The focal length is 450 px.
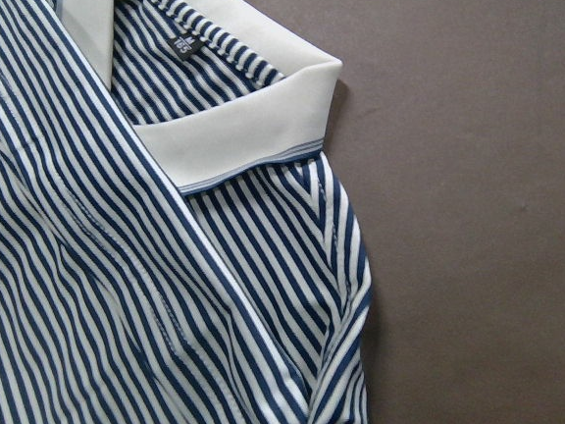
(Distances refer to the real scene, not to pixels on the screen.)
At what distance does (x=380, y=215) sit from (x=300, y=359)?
0.066m

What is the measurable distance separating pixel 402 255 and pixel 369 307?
2.4 cm

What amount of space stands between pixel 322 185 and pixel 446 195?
0.162 ft

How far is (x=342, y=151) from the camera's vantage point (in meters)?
0.199

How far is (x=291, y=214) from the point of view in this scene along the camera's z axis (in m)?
0.193

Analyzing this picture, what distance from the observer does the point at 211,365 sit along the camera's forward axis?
0.182 metres

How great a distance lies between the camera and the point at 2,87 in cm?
24.1

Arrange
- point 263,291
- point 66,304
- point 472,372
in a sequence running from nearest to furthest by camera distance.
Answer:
point 472,372
point 263,291
point 66,304

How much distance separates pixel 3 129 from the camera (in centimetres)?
23.1

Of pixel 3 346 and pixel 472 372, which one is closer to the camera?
pixel 472 372

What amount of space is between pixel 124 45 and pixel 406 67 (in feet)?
0.490

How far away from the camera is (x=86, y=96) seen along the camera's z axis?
0.727 feet

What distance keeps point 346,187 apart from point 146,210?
3.42 inches

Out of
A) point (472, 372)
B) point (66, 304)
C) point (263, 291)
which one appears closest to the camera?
point (472, 372)

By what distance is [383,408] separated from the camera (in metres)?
0.168

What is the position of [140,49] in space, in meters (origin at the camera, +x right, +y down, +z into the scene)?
(-0.075, -0.086, 0.240)

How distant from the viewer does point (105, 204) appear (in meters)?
0.204

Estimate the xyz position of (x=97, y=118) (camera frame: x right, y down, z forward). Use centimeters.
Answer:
(-8.8, -4.5, 21.5)

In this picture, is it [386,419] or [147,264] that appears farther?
[147,264]

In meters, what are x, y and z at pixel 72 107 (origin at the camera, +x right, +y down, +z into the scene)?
(-0.104, -0.052, 0.222)

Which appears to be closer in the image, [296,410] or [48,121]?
[296,410]

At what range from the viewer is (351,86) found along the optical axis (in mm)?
205

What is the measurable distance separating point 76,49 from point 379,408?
22.1 cm
